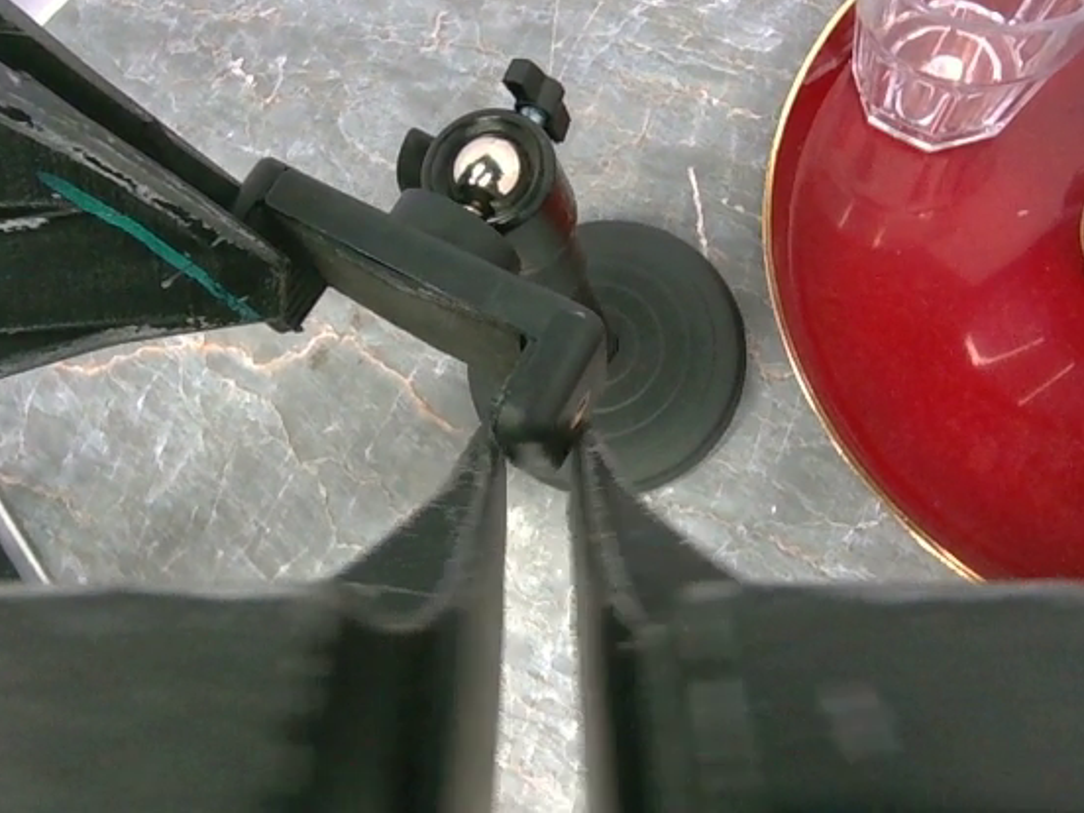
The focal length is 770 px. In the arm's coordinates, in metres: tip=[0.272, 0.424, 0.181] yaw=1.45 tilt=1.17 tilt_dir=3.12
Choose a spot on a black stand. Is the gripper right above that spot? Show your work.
Black stand: at (660, 297)
Going straight down, the gripper lands at: (540, 450)
Gap right in the image ≈ 0.014 m
Gap up in the image ≈ 0.080 m
Image right, in the arm's axes = (cos(yaw), sin(yaw)) = (cos(1.45), sin(1.45)) = (0.121, 0.993)
Image up, in the arm's axes = (-sin(yaw), cos(yaw)) = (-0.993, 0.121)
Move = gap right * image right + gap up * image up = 0.014 * (0.121, 0.993) + 0.080 * (-0.993, 0.121) = (-0.078, 0.024) m
Target = tip + move = (0.272, 0.424) + (-0.078, 0.024) = (0.194, 0.448) m
Distance to move = sqrt((-0.078)^2 + 0.024^2) = 0.082 m
Lined up (within 0.02 m)? 0.082 >= 0.02, so no
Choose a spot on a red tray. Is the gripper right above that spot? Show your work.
Red tray: at (1006, 409)
Going straight down, the gripper lands at: (540, 450)
Gap right in the image ≈ 0.135 m
Gap up in the image ≈ 0.032 m
Image right, in the arm's axes = (cos(yaw), sin(yaw)) = (cos(1.45), sin(1.45)) = (0.121, 0.993)
Image up, in the arm's axes = (-sin(yaw), cos(yaw)) = (-0.993, 0.121)
Move = gap right * image right + gap up * image up = 0.135 * (0.121, 0.993) + 0.032 * (-0.993, 0.121) = (-0.015, 0.138) m
Target = tip + move = (0.272, 0.424) + (-0.015, 0.138) = (0.257, 0.562) m
Distance to move = sqrt((-0.015)^2 + 0.138^2) = 0.139 m
Lined up (within 0.02 m)? 0.139 >= 0.02, so no
